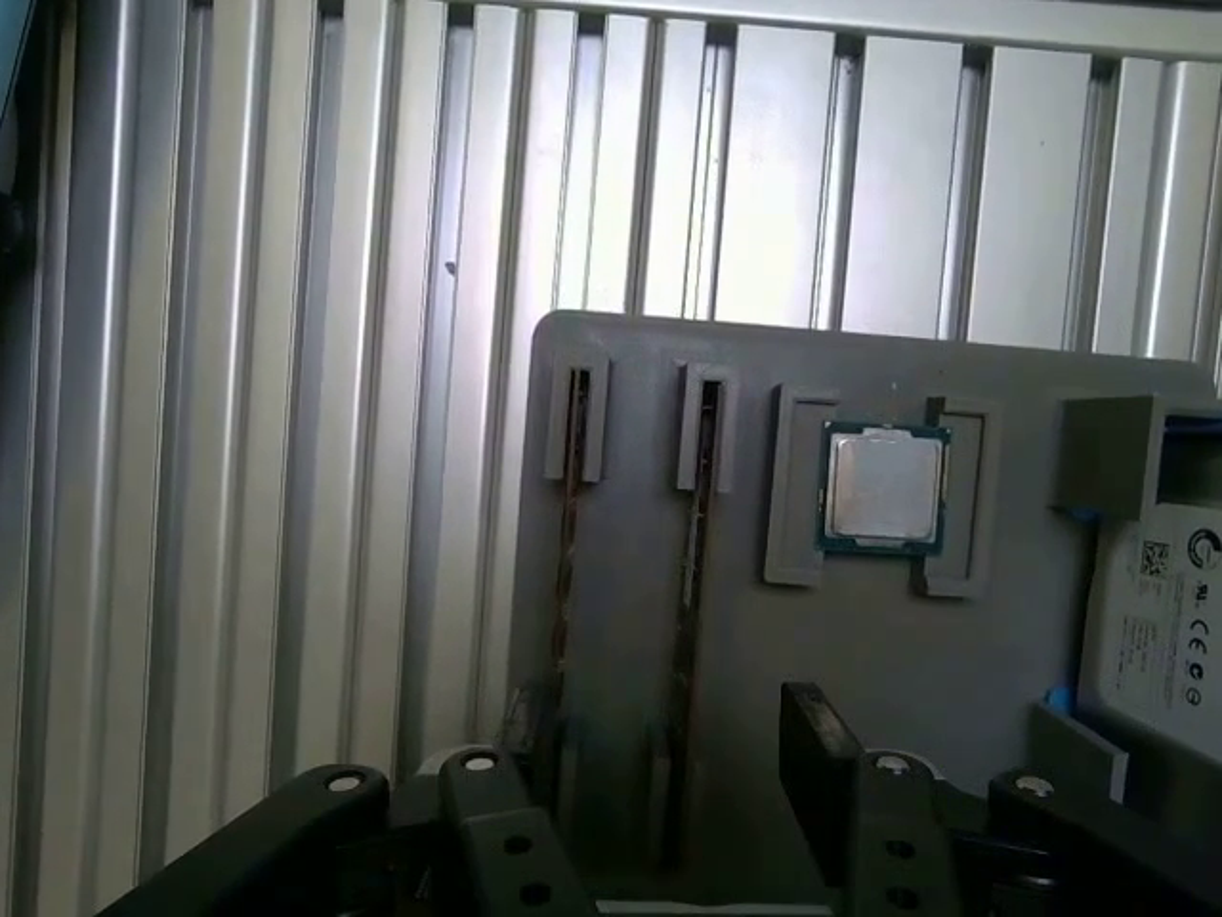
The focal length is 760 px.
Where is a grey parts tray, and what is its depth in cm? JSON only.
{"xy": [936, 650], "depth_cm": 22.5}
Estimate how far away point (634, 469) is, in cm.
22.3
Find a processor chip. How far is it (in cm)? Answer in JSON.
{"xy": [884, 482], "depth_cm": 21.0}
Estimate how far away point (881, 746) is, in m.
0.23
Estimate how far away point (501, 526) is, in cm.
22.9
